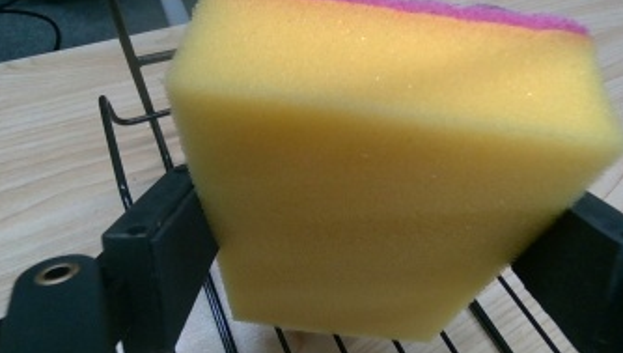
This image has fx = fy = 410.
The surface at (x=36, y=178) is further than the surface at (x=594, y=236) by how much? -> 14.8 cm
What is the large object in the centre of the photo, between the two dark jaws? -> It is a yellow sponge with a pink layer along its top edge.
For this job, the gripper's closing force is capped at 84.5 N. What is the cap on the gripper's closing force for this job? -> 84.5 N
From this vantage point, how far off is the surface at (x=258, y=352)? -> 17.1 cm
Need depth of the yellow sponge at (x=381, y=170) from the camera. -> 5.9 cm
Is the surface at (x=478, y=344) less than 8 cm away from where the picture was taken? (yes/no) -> no
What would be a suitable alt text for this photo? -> A black gripper holds a yellow and pink sponge above a dark wire rack on a wood-grain surface.
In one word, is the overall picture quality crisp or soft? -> Soft
